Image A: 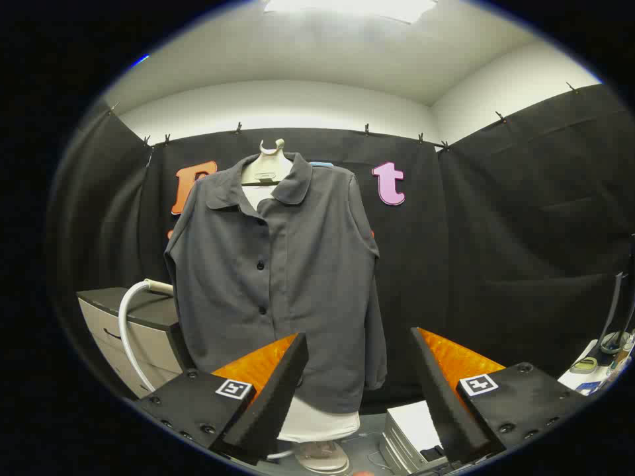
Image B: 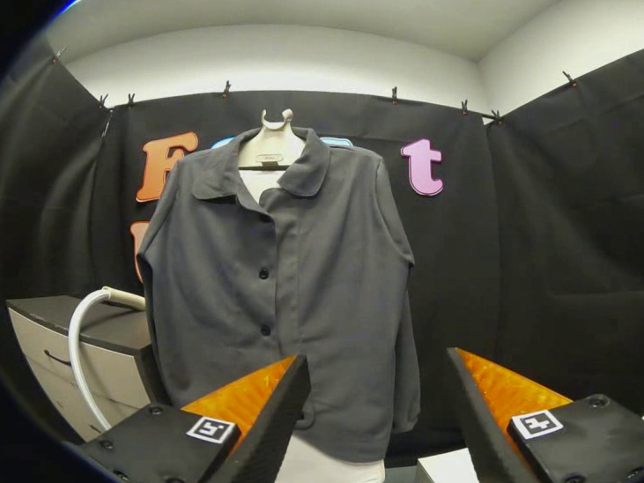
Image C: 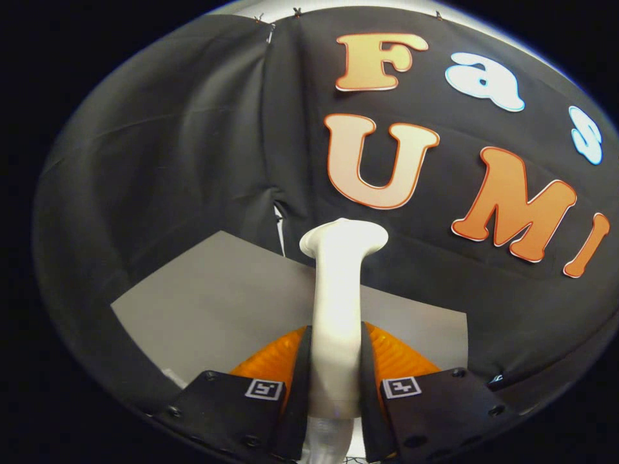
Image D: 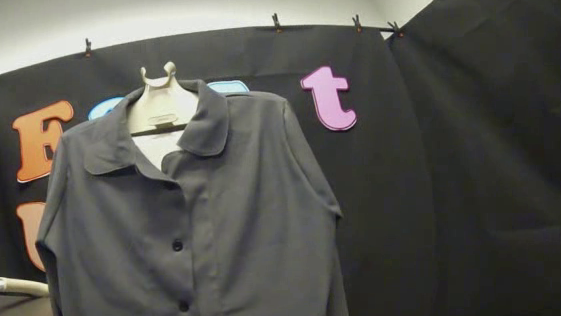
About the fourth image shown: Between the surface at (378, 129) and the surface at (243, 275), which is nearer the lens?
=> the surface at (243, 275)
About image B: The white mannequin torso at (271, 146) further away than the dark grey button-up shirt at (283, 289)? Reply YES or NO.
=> YES
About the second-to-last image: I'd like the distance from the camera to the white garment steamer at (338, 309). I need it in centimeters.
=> 12.6 cm
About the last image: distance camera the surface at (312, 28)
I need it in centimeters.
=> 131.5 cm
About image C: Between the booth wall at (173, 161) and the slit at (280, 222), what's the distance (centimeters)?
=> 61.5 cm
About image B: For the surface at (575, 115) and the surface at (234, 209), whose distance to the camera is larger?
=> the surface at (575, 115)
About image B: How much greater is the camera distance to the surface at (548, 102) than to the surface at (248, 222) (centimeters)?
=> 38.1 cm
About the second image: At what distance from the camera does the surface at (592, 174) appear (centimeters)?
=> 67.4 cm
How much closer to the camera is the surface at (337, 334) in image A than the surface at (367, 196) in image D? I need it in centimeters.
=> 75.6 cm
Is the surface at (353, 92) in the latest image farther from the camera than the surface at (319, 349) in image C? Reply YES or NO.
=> YES
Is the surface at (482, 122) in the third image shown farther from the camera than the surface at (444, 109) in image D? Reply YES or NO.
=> NO
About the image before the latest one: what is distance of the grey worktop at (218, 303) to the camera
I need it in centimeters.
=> 26.5 cm
